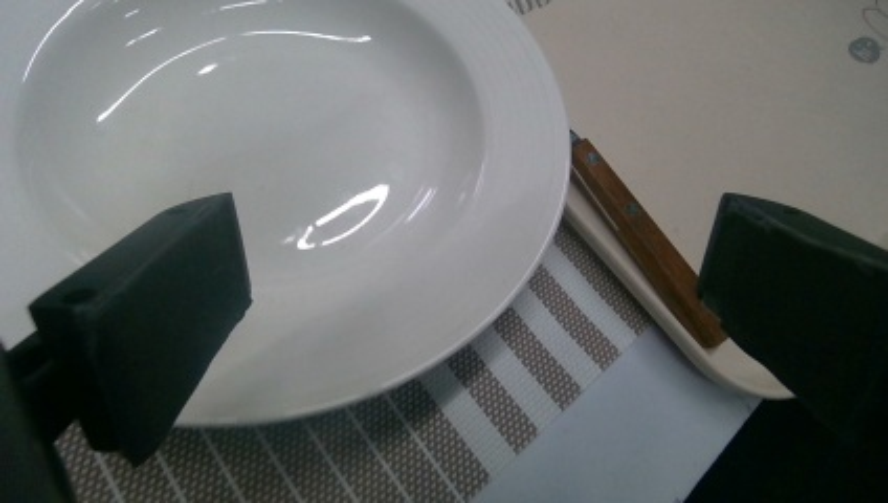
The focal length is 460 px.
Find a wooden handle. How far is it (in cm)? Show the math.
Location: (671, 275)
Opposite edges: (630, 254), (660, 231)
Span in the image = sqrt((660 - 630)**2 + (254 - 231)**2) = 38 px
Real span ~ 1.6 cm
Distance from the camera = focal length * real span / span in the image = 460 * 1.6 / 38 = 19.4 cm
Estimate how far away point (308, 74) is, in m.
0.194
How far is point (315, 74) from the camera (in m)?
0.195
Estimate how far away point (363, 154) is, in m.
0.184
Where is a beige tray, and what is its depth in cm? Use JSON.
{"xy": [725, 101], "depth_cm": 24.3}
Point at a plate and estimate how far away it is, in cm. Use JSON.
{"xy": [361, 112], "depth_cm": 19.2}
